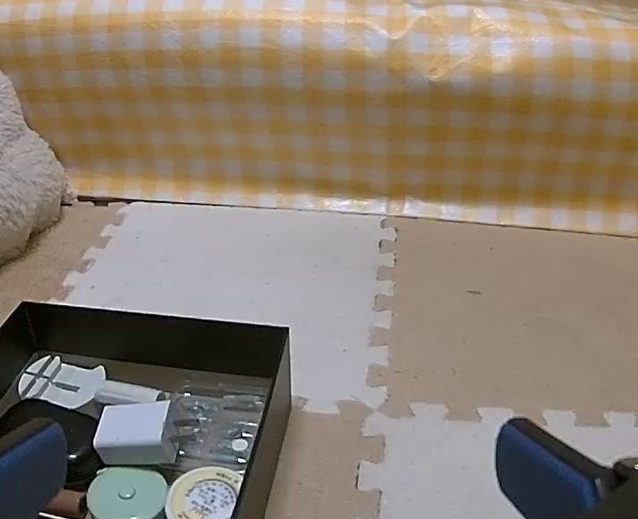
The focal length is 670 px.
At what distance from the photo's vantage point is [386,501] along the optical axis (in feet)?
1.261

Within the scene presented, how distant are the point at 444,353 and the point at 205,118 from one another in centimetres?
34.2

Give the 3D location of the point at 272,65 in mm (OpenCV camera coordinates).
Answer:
(-43, -181, 608)

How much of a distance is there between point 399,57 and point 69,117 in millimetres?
361

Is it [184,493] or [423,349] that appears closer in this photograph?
[184,493]

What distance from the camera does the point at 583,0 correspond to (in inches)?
27.57

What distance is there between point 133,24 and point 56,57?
3.81 inches

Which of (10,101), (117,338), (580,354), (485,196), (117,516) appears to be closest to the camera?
(117,516)

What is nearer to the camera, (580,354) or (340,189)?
(580,354)

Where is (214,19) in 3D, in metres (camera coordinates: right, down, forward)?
(-0.098, -0.228, 0.600)

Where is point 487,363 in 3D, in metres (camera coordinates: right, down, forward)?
(0.129, 0.079, 0.495)

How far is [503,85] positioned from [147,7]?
13.77 inches

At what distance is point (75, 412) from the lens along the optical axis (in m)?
0.402

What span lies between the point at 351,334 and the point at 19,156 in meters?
0.370

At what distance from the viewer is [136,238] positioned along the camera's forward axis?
66.0 cm

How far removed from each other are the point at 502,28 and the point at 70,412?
488 millimetres

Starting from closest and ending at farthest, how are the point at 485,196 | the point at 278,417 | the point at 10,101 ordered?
1. the point at 278,417
2. the point at 10,101
3. the point at 485,196

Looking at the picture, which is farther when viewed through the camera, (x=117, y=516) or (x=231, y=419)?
(x=231, y=419)

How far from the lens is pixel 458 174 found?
26.29 inches

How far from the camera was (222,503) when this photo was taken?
35.7cm

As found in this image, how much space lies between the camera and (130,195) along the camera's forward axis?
28.95 inches

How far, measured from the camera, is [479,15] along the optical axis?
0.585 metres

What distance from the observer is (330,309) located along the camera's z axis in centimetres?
55.7
